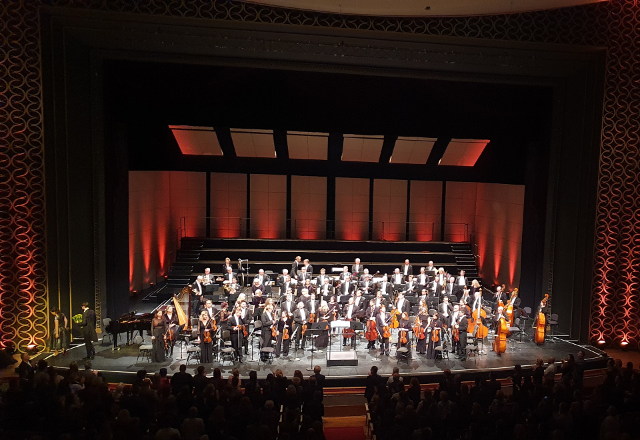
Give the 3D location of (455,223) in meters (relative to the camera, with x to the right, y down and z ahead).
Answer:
(5.10, 0.14, 20.11)

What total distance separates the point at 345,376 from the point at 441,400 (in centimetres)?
340

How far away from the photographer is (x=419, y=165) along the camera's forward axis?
1834 centimetres

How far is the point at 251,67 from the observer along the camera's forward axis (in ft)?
39.8

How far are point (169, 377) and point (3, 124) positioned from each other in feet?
19.9

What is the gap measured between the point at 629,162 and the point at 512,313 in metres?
4.46

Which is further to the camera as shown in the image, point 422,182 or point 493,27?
point 422,182

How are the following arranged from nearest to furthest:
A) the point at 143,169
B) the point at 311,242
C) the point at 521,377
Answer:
the point at 521,377 → the point at 143,169 → the point at 311,242

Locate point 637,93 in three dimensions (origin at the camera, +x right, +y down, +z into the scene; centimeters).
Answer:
(731, -291, 1227)

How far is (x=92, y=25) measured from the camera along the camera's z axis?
11211 millimetres

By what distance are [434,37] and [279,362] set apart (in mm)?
7891

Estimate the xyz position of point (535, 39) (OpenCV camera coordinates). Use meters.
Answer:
(4.93, -4.13, 12.20)

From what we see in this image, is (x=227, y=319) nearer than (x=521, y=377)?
No

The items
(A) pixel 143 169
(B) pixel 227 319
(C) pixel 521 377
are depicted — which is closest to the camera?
(C) pixel 521 377

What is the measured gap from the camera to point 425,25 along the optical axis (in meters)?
11.9

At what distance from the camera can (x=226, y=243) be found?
18.5 meters

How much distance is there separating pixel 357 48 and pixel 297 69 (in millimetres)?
1458

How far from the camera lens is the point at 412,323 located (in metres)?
11.2

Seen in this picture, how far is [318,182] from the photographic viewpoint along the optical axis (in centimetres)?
1970

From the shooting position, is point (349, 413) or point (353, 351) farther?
point (353, 351)

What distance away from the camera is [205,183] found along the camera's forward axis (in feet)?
63.4

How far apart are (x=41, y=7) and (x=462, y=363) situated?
37.0ft

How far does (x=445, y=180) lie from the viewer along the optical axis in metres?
18.4
